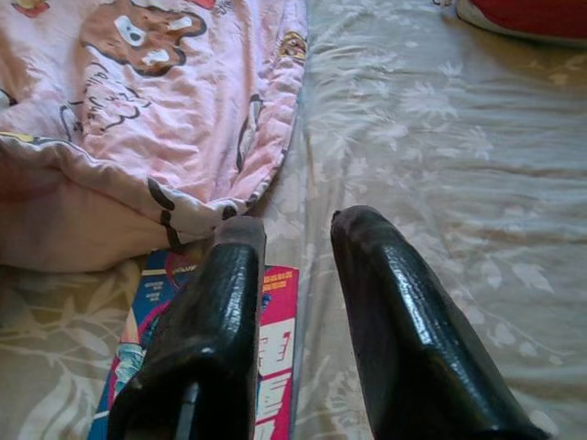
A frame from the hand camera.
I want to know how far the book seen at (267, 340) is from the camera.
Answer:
About 32.8 cm from the camera.
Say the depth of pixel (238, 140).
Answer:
Close to 45.4 cm.
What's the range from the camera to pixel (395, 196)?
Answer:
About 43.9 cm from the camera.
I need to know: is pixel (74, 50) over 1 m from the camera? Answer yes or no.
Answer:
No.
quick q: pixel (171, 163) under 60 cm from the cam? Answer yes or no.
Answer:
Yes.
